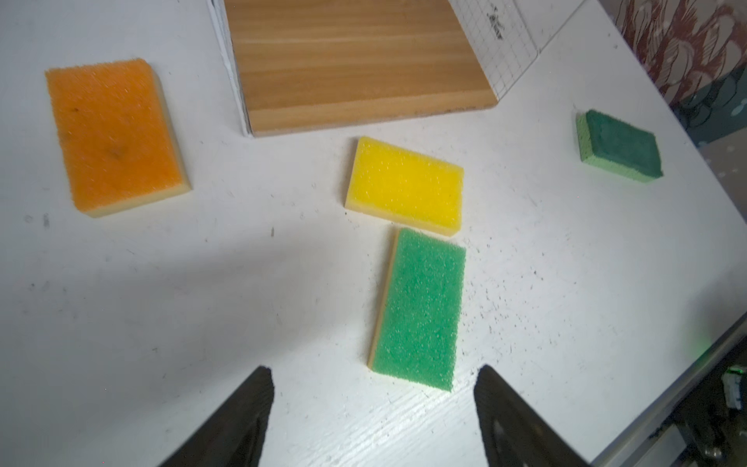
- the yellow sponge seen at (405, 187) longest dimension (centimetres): 11
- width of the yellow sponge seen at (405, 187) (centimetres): 7
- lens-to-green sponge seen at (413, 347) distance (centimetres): 21
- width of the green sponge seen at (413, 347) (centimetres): 7
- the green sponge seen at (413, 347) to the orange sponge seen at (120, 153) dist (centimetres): 27
